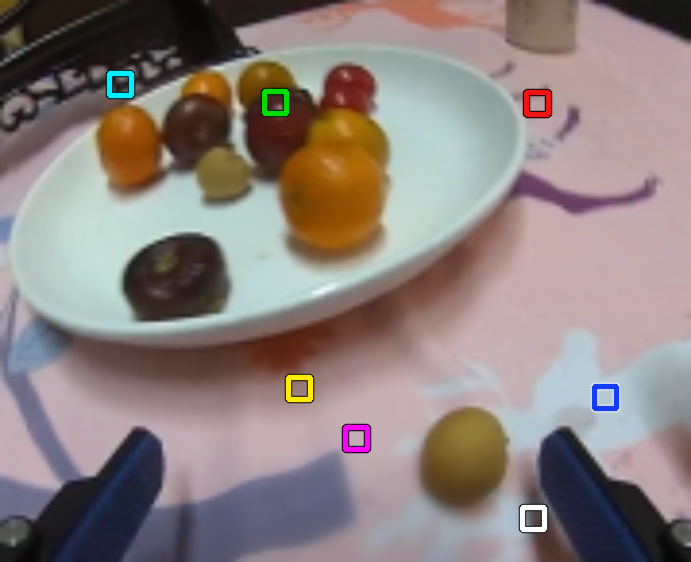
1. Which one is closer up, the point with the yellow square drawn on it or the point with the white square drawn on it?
The point with the white square drawn on it
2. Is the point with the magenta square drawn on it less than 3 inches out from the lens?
No
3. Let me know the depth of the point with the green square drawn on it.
Roughly 8.8 inches
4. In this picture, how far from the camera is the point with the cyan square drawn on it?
Roughly 14.3 inches
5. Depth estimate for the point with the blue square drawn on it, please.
Roughly 5.5 inches
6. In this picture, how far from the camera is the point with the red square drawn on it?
Roughly 10.9 inches
